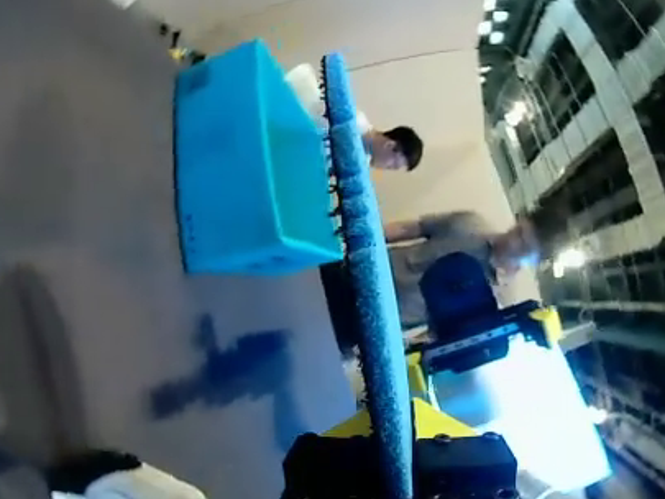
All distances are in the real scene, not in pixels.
Input: what is distance between the spot at pixel (219,330) and the spot at pixel (662,485)
Round it.
Output: 6.6 m
Input: nearer the camera? the spot at pixel (600,202) or the spot at pixel (219,330)
Output: The spot at pixel (219,330)
Input: What's the camera depth reading for the spot at pixel (536,199)? Round it.
Output: 5.6 m
Input: Which is nearer to us in this shot, the spot at pixel (646,335) or the spot at pixel (595,227)?
Output: The spot at pixel (646,335)
Input: Checking: how far is the spot at pixel (662,485) from my camera right now? Round it.
Output: 2.5 m
Input: what is distance between the spot at pixel (646,335) and the spot at pixel (536,199)
Round it.
Output: 3.2 m
Input: depth from camera for the spot at pixel (570,214)
Round it.
Output: 4.8 m
